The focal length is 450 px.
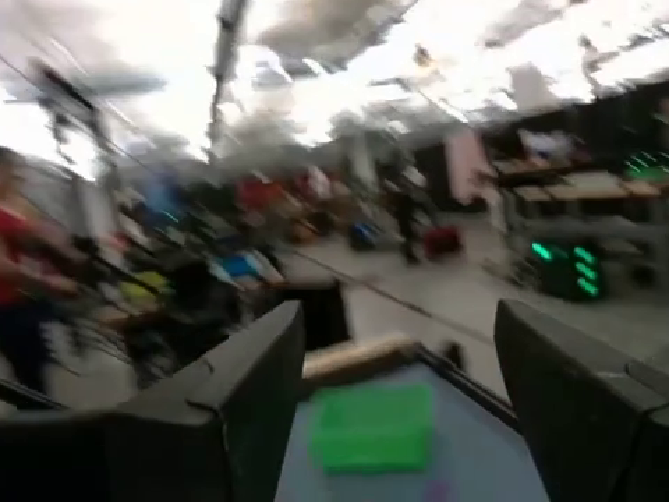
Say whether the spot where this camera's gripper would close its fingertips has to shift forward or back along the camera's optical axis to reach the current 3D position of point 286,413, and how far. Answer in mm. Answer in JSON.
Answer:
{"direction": "back", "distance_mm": 20}

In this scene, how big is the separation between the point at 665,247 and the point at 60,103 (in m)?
4.594

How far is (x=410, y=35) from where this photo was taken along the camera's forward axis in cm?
398.0

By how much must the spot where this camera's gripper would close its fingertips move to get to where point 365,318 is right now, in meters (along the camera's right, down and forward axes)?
(0.208, 0.450, 3.032)

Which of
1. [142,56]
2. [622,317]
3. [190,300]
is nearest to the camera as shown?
[190,300]

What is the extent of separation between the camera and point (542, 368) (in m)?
0.084

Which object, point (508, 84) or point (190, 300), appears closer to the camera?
point (190, 300)

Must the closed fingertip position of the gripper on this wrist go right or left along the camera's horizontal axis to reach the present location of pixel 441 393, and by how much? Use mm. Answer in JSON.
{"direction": "right", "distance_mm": 143}

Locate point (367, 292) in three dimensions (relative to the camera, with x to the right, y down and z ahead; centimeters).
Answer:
(28.1, 34.1, 377.1)

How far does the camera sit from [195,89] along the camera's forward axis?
4.258 m

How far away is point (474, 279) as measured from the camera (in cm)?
358.4

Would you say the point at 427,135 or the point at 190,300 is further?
the point at 427,135

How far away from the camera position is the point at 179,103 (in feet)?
13.907

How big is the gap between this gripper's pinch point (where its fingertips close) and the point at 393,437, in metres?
0.469

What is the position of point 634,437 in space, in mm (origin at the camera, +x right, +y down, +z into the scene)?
(42, 26, 60)

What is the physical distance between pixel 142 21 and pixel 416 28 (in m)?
2.195

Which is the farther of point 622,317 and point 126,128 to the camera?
point 126,128

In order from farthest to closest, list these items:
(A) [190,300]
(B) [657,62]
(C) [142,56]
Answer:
1. (C) [142,56]
2. (B) [657,62]
3. (A) [190,300]

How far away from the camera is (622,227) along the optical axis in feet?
8.847

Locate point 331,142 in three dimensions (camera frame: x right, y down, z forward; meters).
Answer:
(-0.025, -1.067, 4.465)

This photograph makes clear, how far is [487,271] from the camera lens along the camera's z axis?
12.273ft

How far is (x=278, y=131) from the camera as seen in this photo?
174.29 inches

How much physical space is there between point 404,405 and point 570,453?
57.5 cm

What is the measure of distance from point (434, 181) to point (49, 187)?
11.062ft

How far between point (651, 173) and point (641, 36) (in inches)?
43.64

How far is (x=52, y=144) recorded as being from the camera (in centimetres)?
388.5

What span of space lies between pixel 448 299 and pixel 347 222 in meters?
1.663
